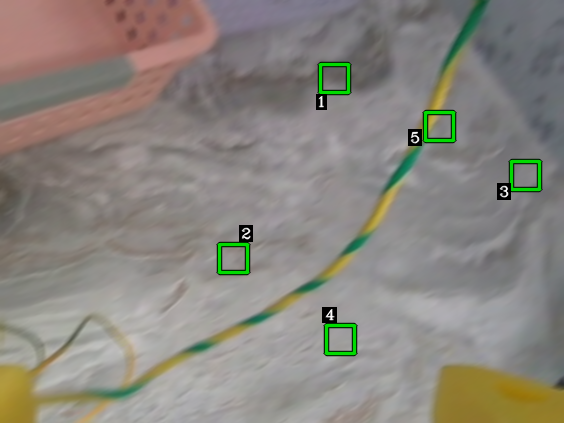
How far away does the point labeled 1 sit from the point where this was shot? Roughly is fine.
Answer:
Somewhere near 48 cm.
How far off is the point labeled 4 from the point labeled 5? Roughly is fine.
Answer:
I'd say 25 cm.
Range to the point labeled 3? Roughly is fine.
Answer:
Roughly 57 cm from the viewpoint.
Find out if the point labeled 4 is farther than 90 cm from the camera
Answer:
no
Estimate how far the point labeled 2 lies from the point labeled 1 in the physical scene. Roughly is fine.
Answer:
Somewhere around 21 cm.
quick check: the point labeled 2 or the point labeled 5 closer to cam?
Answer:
Should be the point labeled 2.
